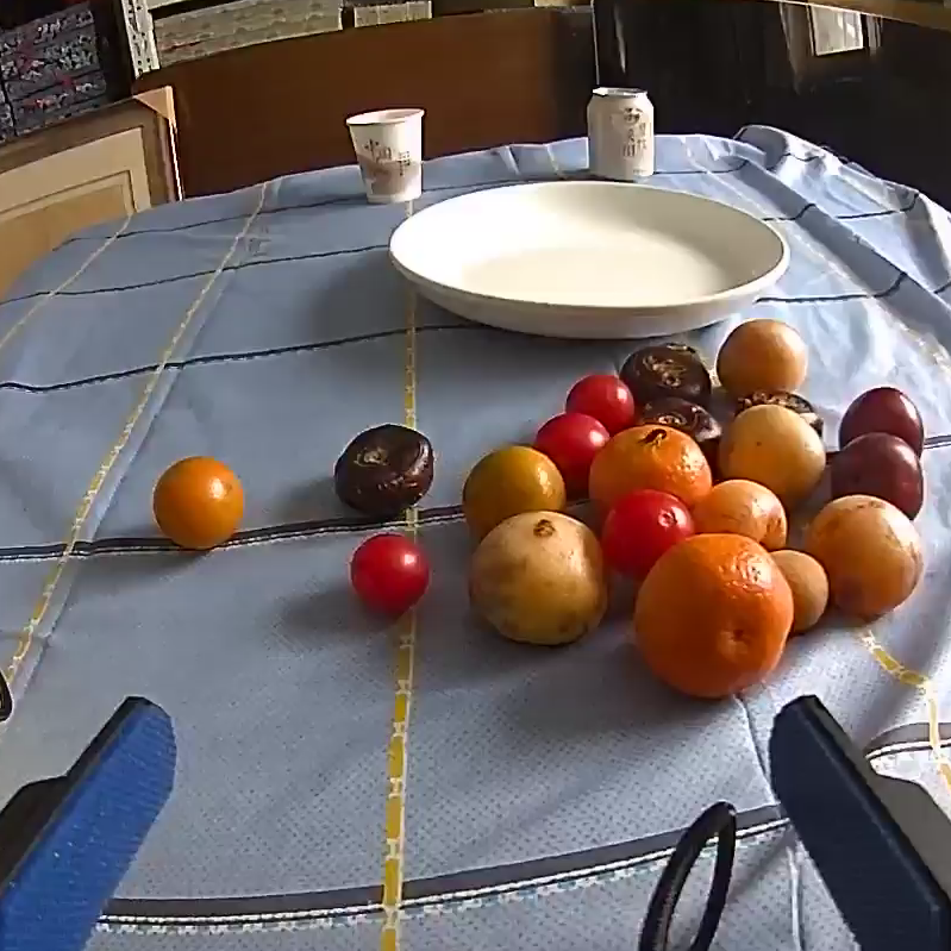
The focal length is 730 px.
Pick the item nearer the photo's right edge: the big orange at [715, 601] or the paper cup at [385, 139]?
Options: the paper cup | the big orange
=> the big orange
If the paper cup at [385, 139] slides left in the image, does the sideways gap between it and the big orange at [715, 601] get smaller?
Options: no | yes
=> no
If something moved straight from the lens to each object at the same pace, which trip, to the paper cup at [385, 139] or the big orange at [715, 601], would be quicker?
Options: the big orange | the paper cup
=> the big orange
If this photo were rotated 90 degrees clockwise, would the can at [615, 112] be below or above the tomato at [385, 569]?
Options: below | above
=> below
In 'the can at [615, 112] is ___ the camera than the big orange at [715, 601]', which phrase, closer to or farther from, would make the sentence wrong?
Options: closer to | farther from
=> closer to
